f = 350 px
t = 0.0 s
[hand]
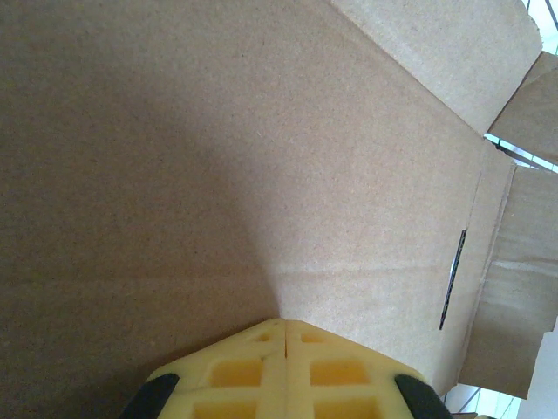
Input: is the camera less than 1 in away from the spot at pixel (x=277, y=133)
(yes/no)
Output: No
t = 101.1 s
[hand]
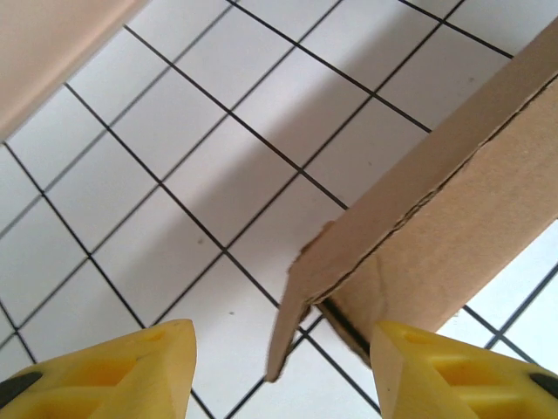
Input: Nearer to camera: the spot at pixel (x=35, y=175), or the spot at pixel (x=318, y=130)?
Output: spot at pixel (x=318, y=130)
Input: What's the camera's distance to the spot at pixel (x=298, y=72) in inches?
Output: 13.6
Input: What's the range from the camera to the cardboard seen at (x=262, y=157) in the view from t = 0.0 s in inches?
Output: 3.3
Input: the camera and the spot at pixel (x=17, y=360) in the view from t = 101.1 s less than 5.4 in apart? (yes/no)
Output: No
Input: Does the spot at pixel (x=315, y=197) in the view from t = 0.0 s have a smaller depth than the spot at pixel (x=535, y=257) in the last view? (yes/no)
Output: Yes
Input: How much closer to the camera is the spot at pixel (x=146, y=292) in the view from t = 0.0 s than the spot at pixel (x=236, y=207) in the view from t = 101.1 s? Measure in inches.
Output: 9.9
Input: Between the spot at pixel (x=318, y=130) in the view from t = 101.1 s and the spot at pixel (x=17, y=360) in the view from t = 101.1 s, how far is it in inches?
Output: 14.1
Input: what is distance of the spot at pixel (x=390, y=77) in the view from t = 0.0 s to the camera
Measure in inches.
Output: 4.5
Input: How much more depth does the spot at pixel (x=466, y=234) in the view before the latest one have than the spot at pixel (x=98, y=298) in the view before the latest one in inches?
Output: 5.7
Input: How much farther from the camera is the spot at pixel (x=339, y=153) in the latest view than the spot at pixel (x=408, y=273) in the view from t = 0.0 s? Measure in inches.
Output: 6.2
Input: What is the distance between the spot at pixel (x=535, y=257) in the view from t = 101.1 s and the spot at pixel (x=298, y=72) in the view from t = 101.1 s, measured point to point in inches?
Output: 10.3
